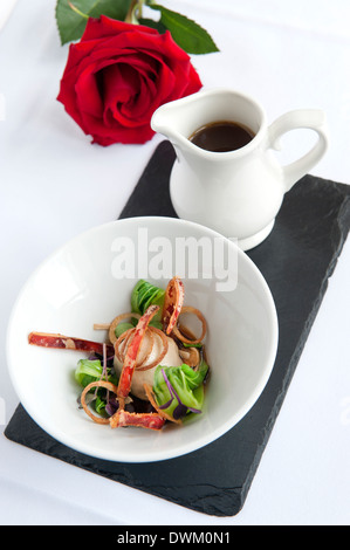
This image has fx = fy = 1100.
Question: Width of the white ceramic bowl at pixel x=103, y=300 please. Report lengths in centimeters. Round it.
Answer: 16 centimeters

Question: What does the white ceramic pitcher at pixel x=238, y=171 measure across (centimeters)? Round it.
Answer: 10 centimeters

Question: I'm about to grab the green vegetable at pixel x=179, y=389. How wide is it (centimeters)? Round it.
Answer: 4 centimeters

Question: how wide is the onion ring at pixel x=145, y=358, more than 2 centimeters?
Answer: yes

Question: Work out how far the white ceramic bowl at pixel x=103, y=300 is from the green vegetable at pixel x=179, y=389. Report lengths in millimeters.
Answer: 88 millimeters

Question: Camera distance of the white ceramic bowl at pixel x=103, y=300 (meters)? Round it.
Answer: 0.69 meters

